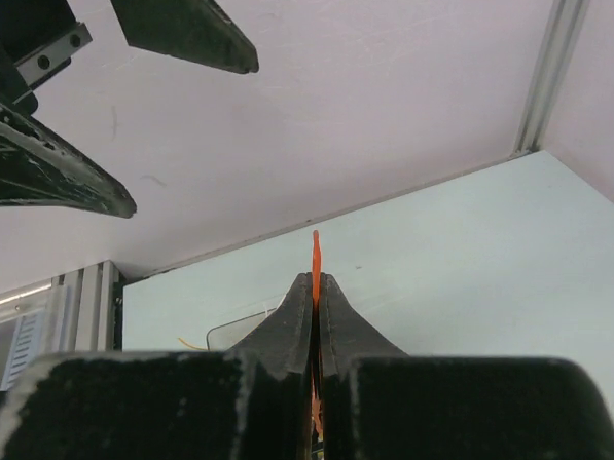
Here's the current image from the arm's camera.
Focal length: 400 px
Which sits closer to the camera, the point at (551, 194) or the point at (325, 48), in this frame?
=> Checking the point at (551, 194) against the point at (325, 48), the one with less depth is the point at (325, 48).
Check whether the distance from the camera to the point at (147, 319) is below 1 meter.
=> yes
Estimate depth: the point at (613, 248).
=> From the look of it, the point at (613, 248) is 0.503 meters from the camera.
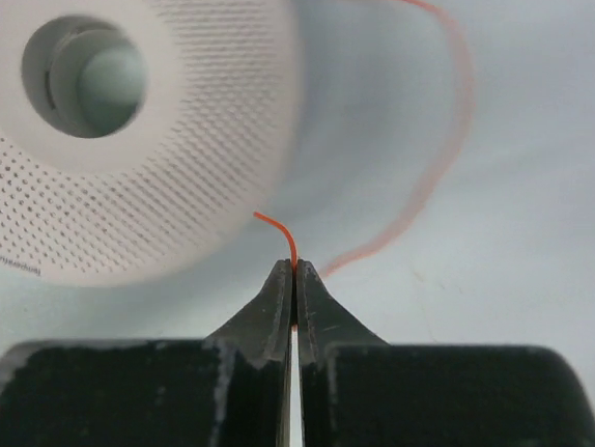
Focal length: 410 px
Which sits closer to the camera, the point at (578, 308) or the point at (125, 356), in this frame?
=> Checking the point at (578, 308) against the point at (125, 356), the one with less depth is the point at (125, 356).
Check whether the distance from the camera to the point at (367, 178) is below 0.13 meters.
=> no
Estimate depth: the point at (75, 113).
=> From the look of it, the point at (75, 113) is 0.224 meters from the camera.
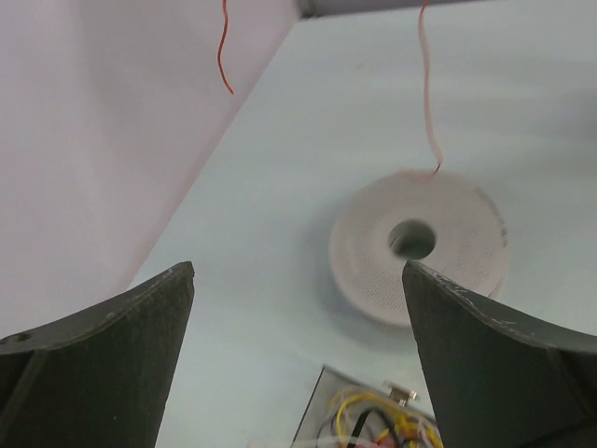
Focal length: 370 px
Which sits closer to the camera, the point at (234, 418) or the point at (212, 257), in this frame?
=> Checking the point at (234, 418) against the point at (212, 257), the one with less depth is the point at (234, 418).
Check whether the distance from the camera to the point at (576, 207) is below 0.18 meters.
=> no
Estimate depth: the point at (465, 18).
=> From the look of it, the point at (465, 18) is 0.671 meters from the camera.
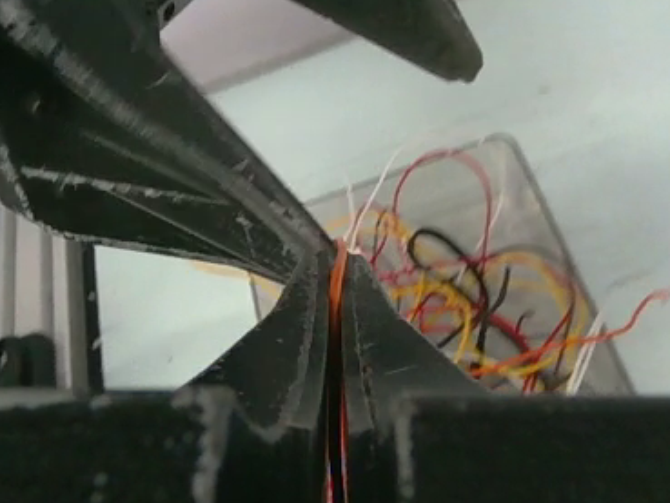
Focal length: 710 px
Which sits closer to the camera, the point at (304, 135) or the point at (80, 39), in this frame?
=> Checking the point at (304, 135) against the point at (80, 39), the one with less depth is the point at (80, 39).
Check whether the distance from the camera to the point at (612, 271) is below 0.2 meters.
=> no
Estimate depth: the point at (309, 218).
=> From the look of it, the point at (309, 218) is 0.162 meters from the camera.
